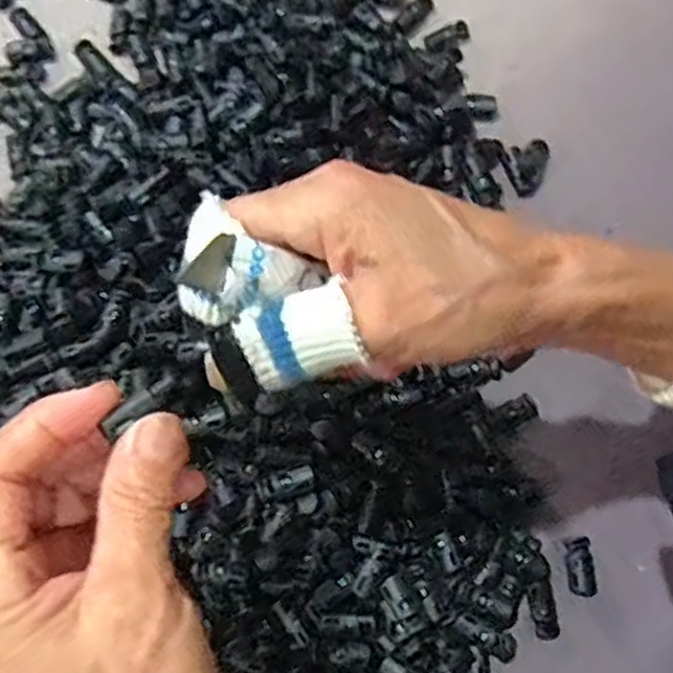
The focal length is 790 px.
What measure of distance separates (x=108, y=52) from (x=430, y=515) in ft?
1.11

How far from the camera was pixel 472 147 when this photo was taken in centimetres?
44.5

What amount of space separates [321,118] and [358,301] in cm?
23.1

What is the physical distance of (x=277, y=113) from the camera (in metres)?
0.43

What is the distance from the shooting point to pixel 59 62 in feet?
1.61

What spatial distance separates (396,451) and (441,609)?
0.08 m

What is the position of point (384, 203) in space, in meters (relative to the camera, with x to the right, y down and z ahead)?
(0.014, -0.038, 0.231)

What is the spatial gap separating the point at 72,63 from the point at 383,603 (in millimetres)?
366

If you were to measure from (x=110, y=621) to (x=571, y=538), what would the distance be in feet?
0.88

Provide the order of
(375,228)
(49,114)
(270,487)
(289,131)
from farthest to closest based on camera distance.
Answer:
(49,114) → (289,131) → (270,487) → (375,228)

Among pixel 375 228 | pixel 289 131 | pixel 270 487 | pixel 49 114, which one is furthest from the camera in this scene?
pixel 49 114

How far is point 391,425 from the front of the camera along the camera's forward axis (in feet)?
1.30

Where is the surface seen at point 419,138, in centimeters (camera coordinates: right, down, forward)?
(4.6, -10.8, 43.7)

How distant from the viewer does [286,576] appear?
1.225 feet

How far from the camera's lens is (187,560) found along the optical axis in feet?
1.25

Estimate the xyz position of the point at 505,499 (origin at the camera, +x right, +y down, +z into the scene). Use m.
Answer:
(0.087, 0.084, 0.400)

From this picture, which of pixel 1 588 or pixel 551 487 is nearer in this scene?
pixel 1 588

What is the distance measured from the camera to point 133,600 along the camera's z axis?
0.666ft

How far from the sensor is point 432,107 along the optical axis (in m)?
0.44

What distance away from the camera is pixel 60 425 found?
0.725ft

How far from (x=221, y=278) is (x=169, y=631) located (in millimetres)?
98

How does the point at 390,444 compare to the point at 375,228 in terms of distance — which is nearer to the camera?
the point at 375,228

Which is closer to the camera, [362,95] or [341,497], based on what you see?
[341,497]
